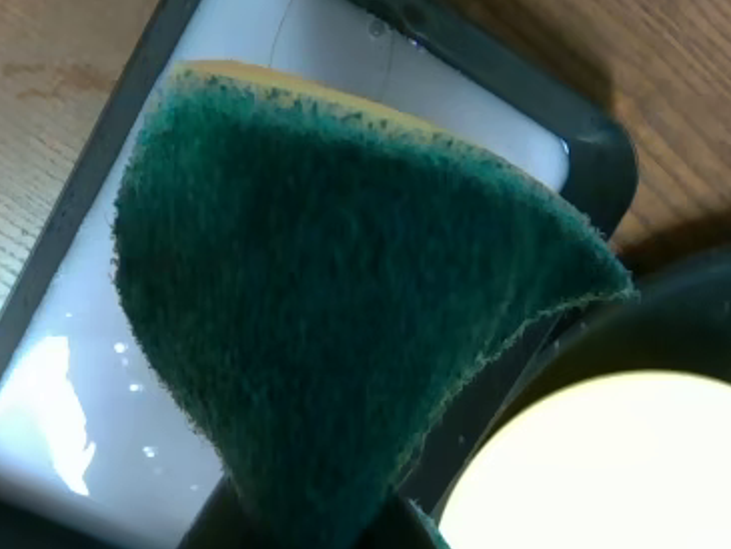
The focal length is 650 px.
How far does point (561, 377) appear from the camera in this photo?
314 millimetres

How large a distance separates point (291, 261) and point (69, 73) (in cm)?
21.5

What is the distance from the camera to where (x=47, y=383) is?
263 millimetres

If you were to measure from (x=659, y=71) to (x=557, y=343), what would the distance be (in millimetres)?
129

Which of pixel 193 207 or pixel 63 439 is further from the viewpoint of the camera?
pixel 63 439

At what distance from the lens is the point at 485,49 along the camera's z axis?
248 mm

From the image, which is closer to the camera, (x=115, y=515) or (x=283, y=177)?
(x=283, y=177)

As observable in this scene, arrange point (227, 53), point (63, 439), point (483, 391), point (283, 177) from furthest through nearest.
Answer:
point (483, 391) > point (63, 439) > point (227, 53) > point (283, 177)

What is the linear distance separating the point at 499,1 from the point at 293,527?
252mm

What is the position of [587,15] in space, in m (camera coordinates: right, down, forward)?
(0.094, -0.111, 0.281)

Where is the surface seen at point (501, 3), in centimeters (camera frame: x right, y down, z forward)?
(5.6, -11.3, 27.1)

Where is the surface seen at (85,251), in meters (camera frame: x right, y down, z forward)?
(-0.113, -0.009, 0.253)

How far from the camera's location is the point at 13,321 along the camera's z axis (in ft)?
0.79

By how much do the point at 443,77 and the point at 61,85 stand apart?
153 mm

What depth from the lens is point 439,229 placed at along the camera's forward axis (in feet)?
0.23

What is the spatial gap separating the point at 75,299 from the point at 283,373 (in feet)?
0.71

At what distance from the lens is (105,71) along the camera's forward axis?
0.795 feet

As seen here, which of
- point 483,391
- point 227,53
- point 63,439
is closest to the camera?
point 227,53

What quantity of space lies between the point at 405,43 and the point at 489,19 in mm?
39

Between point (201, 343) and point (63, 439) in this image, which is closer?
point (201, 343)

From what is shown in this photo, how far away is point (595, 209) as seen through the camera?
278 mm

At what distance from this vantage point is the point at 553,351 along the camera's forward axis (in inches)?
11.80

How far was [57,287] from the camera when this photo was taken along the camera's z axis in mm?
254
